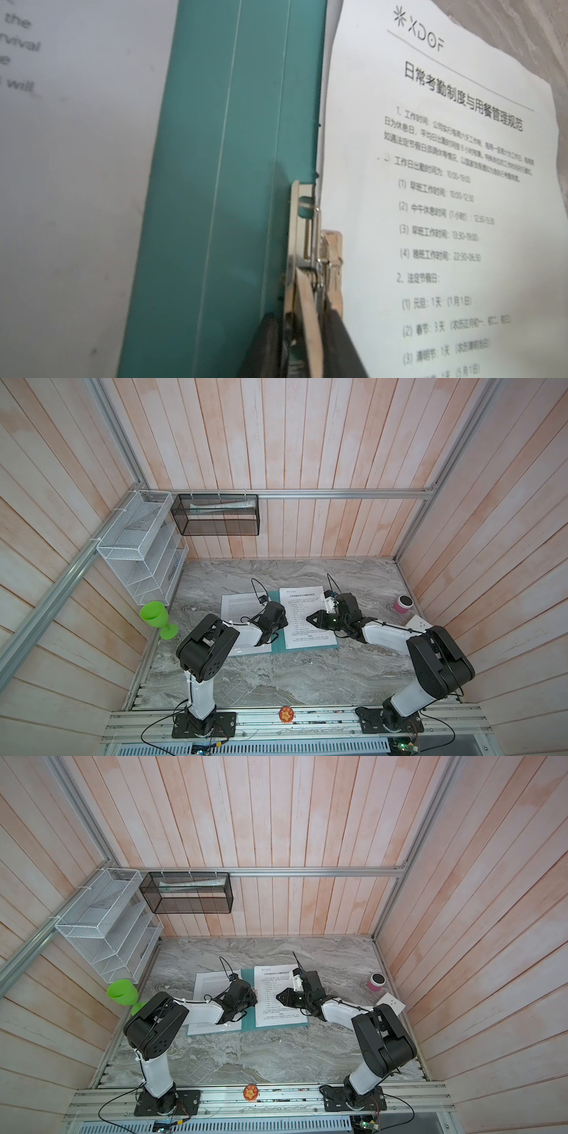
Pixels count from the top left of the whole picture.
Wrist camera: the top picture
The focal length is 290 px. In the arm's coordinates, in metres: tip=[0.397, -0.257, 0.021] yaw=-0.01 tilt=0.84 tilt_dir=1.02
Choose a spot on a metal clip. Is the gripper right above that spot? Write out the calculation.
Metal clip: at (306, 236)
Going straight down, the gripper lands at: (297, 328)
Gap right in the picture ≈ 0.006 m
Gap up in the picture ≈ 0.027 m
Picture right, in the arm's axes = (cos(yaw), sin(yaw)) = (cos(-0.01), sin(-0.01)) = (1.000, -0.010)
Picture up, in the arm's axes = (-sin(yaw), cos(yaw)) = (0.010, 1.000)
Move = gap right * picture right + gap up * picture up = 0.006 * (1.000, -0.010) + 0.027 * (0.010, 1.000) = (0.006, 0.027) m
Goal = tip + move = (0.397, -0.257) + (0.006, 0.027) = (0.403, -0.230) m
Distance to move = sqrt(0.006^2 + 0.027^2) = 0.028 m
Lined up (within 0.02 m)? 0.028 >= 0.02, so no
